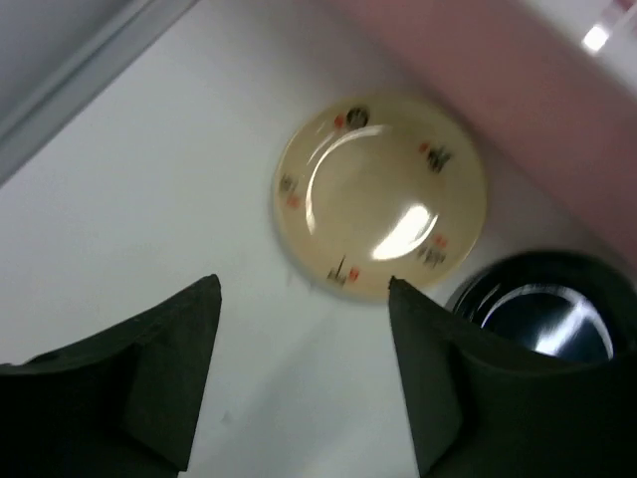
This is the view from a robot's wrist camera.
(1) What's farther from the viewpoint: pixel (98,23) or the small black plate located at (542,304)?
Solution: That would be pixel (98,23).
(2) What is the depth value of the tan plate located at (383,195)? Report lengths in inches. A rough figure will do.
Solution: Maybe 11 inches.
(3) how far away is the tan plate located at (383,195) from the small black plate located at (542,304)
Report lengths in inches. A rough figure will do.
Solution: Approximately 5 inches.
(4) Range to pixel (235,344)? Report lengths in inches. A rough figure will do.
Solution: That's 11 inches.
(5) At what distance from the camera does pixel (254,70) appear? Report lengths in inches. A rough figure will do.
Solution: It's 12 inches away.
